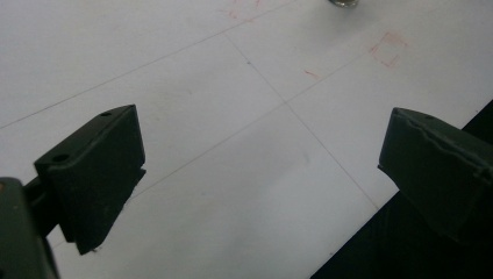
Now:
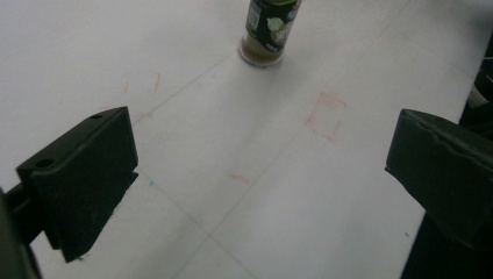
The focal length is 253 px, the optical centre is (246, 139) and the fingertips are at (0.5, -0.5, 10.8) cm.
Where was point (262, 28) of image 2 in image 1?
out of view
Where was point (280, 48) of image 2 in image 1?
out of view
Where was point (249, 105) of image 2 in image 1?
[325, 29]
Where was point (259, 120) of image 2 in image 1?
[332, 41]
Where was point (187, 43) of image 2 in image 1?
out of view
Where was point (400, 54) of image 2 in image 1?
[470, 15]
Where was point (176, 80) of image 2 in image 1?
[271, 2]
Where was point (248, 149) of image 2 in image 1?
[320, 58]
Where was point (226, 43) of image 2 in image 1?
out of view
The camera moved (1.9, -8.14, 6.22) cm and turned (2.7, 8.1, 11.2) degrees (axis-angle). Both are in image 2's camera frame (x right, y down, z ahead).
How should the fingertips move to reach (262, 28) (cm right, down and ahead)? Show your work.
In image 1: out of view, so can't triangulate
Depth ≈ 19.3 cm
Right of the camera = (x − centre x) × depth / focal length = (262 − 246) × 19.3 / 253 = 1.2 cm
Down from the camera = (y − centre y) × depth / focal length = (28 − 139) × 19.3 / 253 = -8.5 cm
From the fingertips = (right, down, depth) − fingertips = (1.2, -8.5, 19.3) − (0.5, -0.5, 10.8) = (0.7, -8.0, 8.5) cm
Would closing now pinch that exact spot? no
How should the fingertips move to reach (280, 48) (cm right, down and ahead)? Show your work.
In image 1: out of view, so can't triangulate
Depth ≈ 21.4 cm
Right of the camera = (x − centre x) × depth / focal length = (280 − 246) × 21.4 / 253 = 2.9 cm
Down from the camera = (y − centre y) × depth / focal length = (48 − 139) × 21.4 / 253 = -7.7 cm
From the fingertips = (right, down, depth) − fingertips = (2.9, -7.7, 21.4) − (0.5, -0.5, 10.8) = (2.4, -7.2, 10.6) cm
Would closing now pinch that exact spot? no
